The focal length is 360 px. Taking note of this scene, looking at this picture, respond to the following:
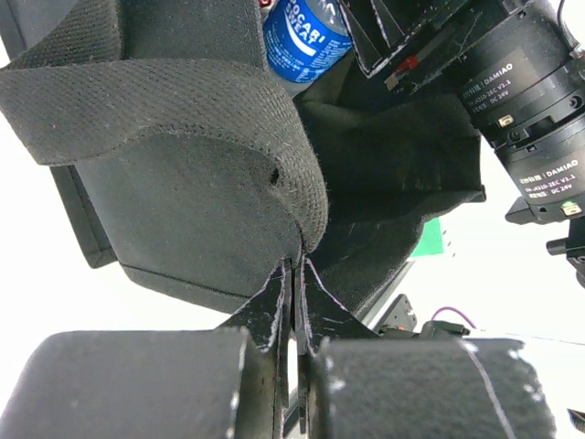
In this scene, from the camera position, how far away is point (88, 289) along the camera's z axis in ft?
1.067

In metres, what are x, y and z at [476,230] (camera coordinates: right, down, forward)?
(0.367, 0.020, 0.730)

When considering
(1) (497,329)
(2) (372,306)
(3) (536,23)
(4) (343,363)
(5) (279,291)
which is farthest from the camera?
(1) (497,329)

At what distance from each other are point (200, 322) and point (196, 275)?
21.4cm

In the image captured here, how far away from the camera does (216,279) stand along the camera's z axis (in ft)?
0.614

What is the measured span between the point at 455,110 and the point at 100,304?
343mm

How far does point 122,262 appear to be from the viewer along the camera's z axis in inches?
10.57

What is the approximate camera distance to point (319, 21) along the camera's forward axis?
0.243m

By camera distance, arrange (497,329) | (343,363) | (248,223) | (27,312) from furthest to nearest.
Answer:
(497,329) > (27,312) > (248,223) > (343,363)

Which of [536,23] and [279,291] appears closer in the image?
[279,291]

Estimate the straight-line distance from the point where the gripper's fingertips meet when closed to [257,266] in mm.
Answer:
18

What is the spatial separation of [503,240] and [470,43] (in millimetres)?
643

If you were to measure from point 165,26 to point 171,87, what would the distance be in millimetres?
46

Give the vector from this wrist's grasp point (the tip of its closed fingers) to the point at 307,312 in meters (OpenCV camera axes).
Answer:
(0.004, 0.004, -0.062)

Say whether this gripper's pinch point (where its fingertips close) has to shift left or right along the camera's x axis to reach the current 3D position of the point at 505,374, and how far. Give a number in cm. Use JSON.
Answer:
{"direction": "right", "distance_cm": 2.0}

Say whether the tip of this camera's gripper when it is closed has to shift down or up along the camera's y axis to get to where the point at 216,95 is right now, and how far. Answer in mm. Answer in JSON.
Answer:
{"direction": "up", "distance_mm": 52}

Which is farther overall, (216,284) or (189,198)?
(216,284)

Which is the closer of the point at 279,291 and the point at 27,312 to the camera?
the point at 279,291

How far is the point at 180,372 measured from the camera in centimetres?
3.1

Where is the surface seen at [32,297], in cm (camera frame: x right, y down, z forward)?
(-22.4, 6.5, 29.8)

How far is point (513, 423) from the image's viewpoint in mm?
29

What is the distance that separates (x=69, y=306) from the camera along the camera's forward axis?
315 mm

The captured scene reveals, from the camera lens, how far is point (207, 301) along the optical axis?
20.4 cm

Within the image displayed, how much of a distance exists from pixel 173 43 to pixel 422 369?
0.132m

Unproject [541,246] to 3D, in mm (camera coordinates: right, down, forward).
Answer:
(464, 48, 674)

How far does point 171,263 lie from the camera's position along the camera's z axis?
213 millimetres
